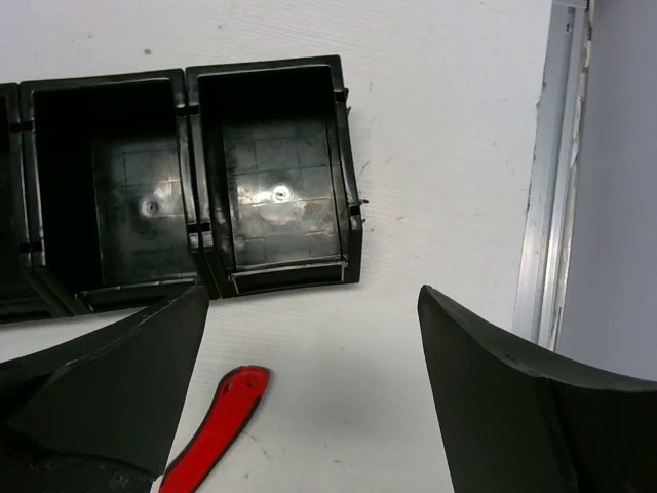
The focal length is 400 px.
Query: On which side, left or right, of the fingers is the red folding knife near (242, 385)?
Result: With respect to the fingers, the red folding knife is located on the left.
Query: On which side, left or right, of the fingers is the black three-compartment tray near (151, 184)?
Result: With respect to the fingers, the black three-compartment tray is located on the left.
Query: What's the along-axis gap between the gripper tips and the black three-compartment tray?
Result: Ignoring sideways offset, the black three-compartment tray is ahead of the fingertips along the gripper's axis by 0.201 metres.
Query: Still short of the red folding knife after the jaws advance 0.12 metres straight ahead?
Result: No.
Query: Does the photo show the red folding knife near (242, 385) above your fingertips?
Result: No.
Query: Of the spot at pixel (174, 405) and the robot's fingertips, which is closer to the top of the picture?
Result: The robot's fingertips are nearer the top of the picture than the spot at pixel (174, 405).
